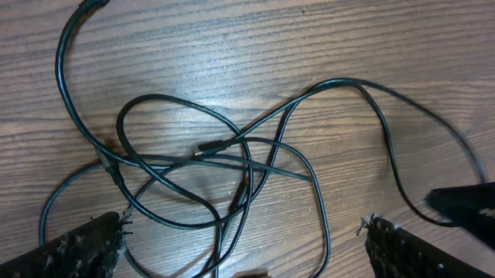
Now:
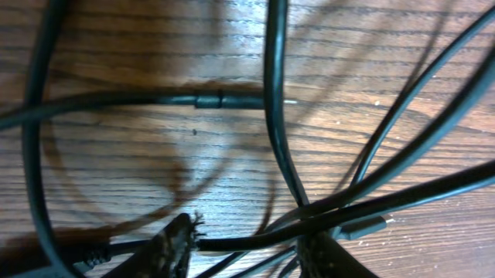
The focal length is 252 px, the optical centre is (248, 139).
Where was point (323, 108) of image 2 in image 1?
[160, 113]
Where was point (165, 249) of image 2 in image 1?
on the gripper
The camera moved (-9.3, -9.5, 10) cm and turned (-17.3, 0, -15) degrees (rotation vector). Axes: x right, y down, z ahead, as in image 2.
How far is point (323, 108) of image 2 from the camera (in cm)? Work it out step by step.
Match in image 1: (160, 113)
Lens distortion: small
Without the rotation = (160, 113) rotated by (17.3, 0, 15) degrees = (173, 7)
Parallax in x = 173 - 323 = -150 px
Pixels from centre = 173 - 248 = -75 px
Depth = (focal length × move right - pixels from centre × move ahead) / parallax = (252 × (-9.3) - (-75) × 10) / (-150) = (-2343.6 - (-750)) / (-150) = -1593.6 / (-150) = 10.6 cm
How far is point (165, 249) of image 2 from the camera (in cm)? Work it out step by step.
Match in image 1: it moves with the camera, so can't triangulate
Depth by eye ≈ 6.7 cm
